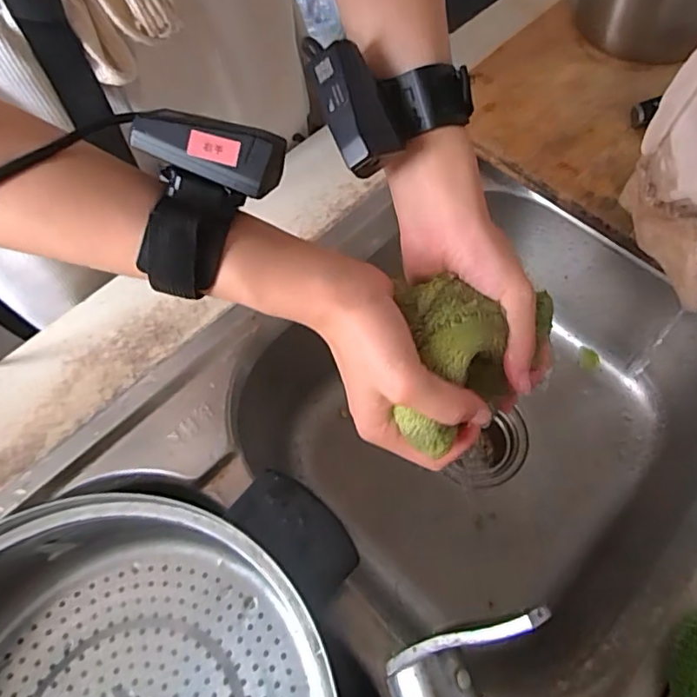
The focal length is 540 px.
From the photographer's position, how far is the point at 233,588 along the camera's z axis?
42.8 cm

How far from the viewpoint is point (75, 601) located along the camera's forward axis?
434 mm

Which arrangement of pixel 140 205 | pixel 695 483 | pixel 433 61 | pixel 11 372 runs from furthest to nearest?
pixel 11 372, pixel 695 483, pixel 433 61, pixel 140 205

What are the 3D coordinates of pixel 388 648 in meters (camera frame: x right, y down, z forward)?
(0.028, 0.193, 0.367)

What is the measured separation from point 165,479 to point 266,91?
34.0 centimetres

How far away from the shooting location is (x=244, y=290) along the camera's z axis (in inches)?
11.00

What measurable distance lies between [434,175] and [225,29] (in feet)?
0.741

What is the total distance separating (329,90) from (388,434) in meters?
0.191

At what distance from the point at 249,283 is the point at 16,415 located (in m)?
0.274

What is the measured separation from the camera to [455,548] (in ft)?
1.773

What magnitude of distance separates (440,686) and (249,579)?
0.190 metres

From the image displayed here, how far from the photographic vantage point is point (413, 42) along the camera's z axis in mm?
294

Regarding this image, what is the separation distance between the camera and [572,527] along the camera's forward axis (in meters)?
0.533

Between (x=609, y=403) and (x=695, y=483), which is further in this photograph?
(x=609, y=403)

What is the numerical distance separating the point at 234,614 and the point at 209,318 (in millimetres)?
225

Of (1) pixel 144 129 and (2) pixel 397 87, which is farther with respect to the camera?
(2) pixel 397 87

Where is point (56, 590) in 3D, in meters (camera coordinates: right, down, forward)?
(-0.207, 0.172, 0.436)

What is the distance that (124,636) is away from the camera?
421mm

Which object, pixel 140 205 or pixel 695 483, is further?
pixel 695 483

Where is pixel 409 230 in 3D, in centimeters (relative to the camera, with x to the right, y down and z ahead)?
(3.9, -7.4, 32.6)

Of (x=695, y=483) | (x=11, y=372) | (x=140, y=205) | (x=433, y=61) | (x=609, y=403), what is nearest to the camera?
(x=140, y=205)

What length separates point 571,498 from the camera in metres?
0.548

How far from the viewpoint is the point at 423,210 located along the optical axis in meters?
0.315
